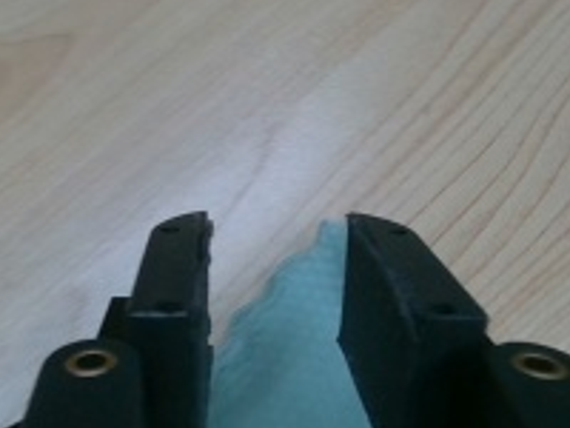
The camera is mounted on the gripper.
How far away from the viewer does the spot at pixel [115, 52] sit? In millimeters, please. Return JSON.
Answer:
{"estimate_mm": 171}
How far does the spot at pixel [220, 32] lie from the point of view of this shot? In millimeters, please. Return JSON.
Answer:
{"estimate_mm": 178}
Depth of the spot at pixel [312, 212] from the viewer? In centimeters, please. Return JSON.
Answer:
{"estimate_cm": 15.5}
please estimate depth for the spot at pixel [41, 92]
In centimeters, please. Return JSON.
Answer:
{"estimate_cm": 16.2}
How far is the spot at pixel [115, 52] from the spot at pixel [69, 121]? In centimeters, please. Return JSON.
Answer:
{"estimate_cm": 2.6}
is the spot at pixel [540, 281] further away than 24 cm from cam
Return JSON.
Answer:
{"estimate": false}
